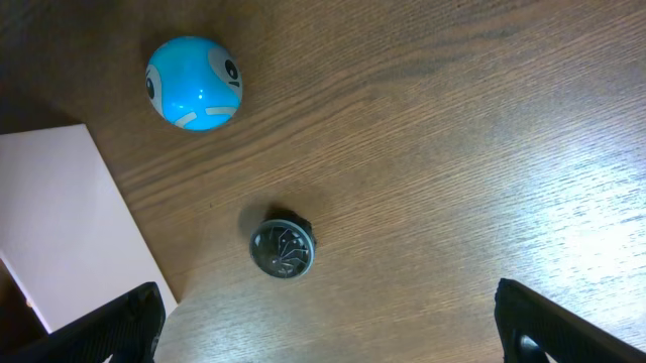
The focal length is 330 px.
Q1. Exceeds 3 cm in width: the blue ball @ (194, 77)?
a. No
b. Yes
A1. b. Yes

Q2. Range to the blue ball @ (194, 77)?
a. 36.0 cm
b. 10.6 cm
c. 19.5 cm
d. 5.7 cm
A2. c. 19.5 cm

